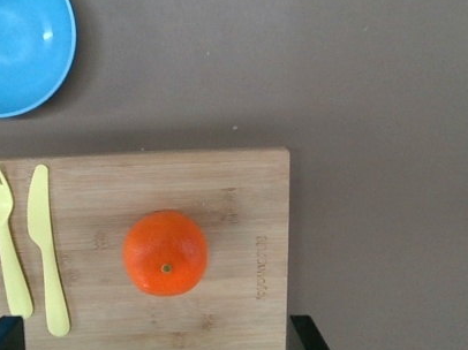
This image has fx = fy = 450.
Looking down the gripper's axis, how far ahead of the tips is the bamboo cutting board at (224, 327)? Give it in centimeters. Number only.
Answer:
27.5
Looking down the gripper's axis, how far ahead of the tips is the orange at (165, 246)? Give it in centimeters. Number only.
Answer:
20.5
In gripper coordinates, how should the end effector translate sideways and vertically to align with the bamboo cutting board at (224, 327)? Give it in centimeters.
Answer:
4.9 to the right; 13.5 down
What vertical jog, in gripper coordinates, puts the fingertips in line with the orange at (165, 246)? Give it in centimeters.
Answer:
3.1 down
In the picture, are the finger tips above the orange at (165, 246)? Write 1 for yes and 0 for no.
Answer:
0
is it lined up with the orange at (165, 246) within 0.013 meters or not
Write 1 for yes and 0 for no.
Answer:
0
